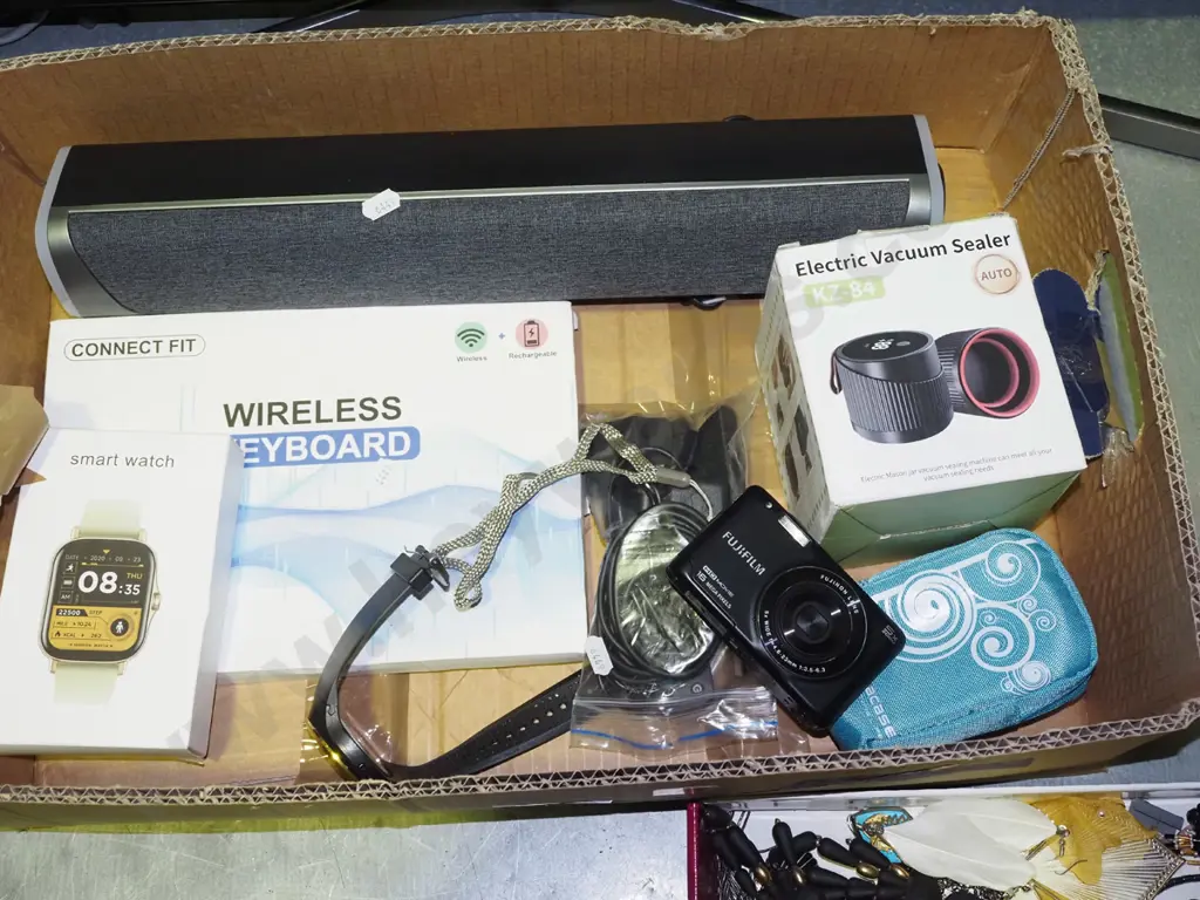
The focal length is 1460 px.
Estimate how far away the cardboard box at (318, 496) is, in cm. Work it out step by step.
Endpoints: (50, 423), (577, 423)
Physical span ~ 25.4 cm
Span in pixels = 577 - 50 = 527 px
Distance from the camera = focal length * physical span / span in pixels = 1460 * 25.4 / 527 = 70.4 cm
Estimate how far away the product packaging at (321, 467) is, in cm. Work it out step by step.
Endpoints: (50, 426), (577, 426)
Physical span ~ 25.3 cm
Span in pixels = 577 - 50 = 527 px
Distance from the camera = focal length * physical span / span in pixels = 1460 * 25.3 / 527 = 70.1 cm
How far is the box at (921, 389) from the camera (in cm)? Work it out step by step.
Endpoints: (864, 231), (939, 547)
Physical span ~ 15.1 cm
Span in pixels = sqrt((939 - 864)**2 + (547 - 231)**2) = 325 px
Distance from the camera = focal length * physical span / span in pixels = 1460 * 15.1 / 325 = 67.8 cm
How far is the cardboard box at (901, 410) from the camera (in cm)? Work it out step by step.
Endpoints: (864, 231), (935, 549)
Physical span ~ 15.1 cm
Span in pixels = sqrt((935 - 864)**2 + (549 - 231)**2) = 326 px
Distance from the camera = focal length * physical span / span in pixels = 1460 * 15.1 / 326 = 67.6 cm
